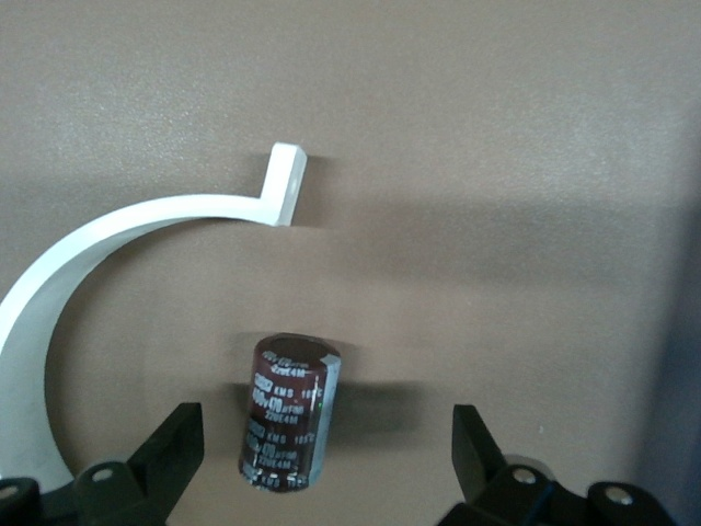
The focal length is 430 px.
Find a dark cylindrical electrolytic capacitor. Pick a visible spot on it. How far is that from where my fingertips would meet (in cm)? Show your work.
Where the fingertips would meet: at (327, 428), depth ~ 16.4 cm
Dark cylindrical electrolytic capacitor: at (296, 366), depth ~ 13.4 cm
Forward = object depth - fingertip depth = 13.4 - 16.4 = -3.0 cm
Right of the fingertips ~ -0.8 cm
Down from the fingertips ~ -3.1 cm
Total distance = sqrt(forward**2 + right**2 + down**2) = sqrt((-3.0)**2 + (-0.8)**2 + (-3.1)**2) = 4.4 cm
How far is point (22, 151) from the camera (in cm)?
14.8
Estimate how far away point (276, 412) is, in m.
0.14
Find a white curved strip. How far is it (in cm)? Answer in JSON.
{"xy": [33, 306], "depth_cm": 13.5}
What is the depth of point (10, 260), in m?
0.15
